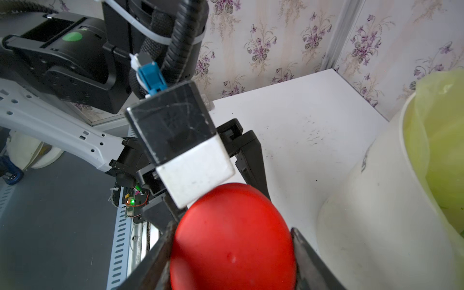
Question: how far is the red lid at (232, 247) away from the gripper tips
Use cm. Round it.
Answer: Around 2 cm

